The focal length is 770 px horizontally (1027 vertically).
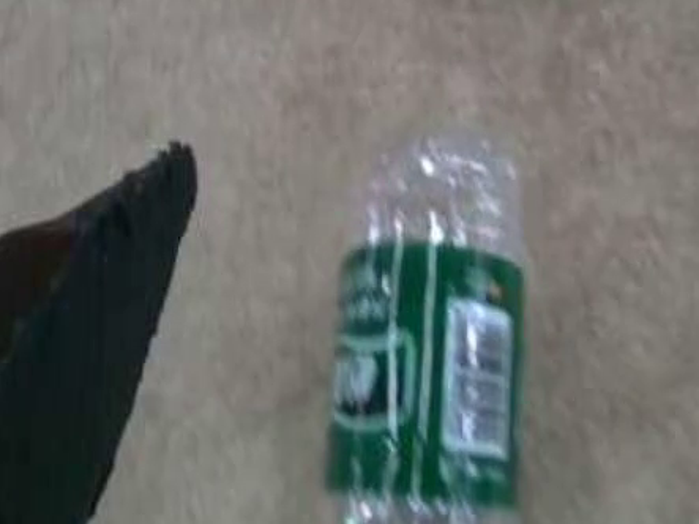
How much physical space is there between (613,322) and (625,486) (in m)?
0.042

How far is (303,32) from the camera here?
12.80 inches

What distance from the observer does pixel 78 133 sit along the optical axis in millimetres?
341

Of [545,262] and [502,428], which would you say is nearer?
[502,428]

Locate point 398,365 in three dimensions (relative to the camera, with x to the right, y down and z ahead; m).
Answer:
(0.015, 0.021, 0.218)

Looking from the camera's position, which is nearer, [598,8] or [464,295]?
[464,295]

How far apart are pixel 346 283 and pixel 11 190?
177 millimetres

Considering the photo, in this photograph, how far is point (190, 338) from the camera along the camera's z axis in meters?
0.301

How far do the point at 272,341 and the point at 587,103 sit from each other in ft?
0.445

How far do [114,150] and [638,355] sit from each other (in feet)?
0.713

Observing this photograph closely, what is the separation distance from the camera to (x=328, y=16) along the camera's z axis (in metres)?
0.324

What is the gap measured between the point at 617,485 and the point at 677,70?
0.389 feet

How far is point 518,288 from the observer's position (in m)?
0.231

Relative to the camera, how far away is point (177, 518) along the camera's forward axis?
0.932 ft

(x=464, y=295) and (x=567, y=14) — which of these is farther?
(x=567, y=14)

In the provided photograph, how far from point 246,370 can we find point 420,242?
0.095 meters

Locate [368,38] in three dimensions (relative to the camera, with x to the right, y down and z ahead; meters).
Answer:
(0.009, -0.069, 0.316)

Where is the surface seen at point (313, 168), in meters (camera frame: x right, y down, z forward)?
(-0.013, -0.028, 0.307)

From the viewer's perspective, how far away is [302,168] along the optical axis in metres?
0.308

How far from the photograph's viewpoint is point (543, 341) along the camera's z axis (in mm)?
268

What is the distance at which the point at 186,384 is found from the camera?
29.6cm
